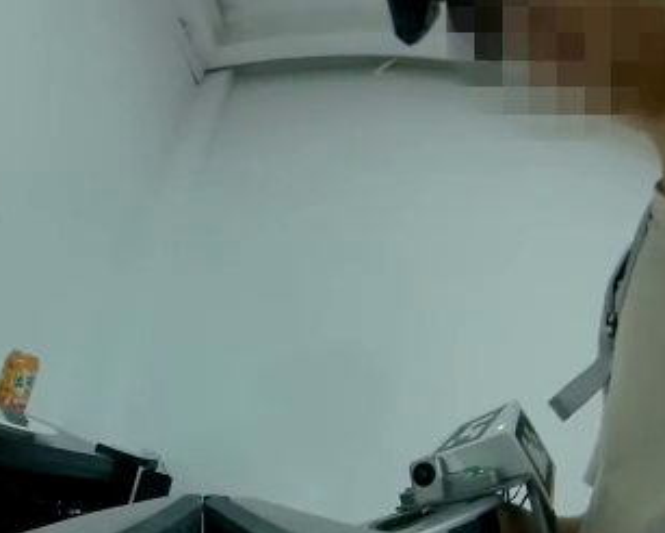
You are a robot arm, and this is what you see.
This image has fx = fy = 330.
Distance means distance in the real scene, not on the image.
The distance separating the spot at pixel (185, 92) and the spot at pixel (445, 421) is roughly 61 inches.
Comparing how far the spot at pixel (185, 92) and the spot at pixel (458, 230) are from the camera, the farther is the spot at pixel (185, 92).
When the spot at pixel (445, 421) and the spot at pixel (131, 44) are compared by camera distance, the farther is the spot at pixel (131, 44).
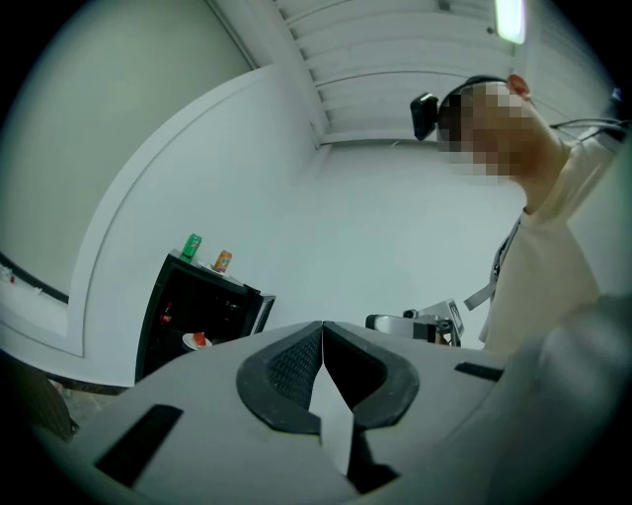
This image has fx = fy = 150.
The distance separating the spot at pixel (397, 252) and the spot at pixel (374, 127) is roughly 54 inches.
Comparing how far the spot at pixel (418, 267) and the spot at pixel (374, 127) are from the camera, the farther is the spot at pixel (374, 127).
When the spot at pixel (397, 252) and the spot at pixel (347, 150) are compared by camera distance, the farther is the spot at pixel (347, 150).
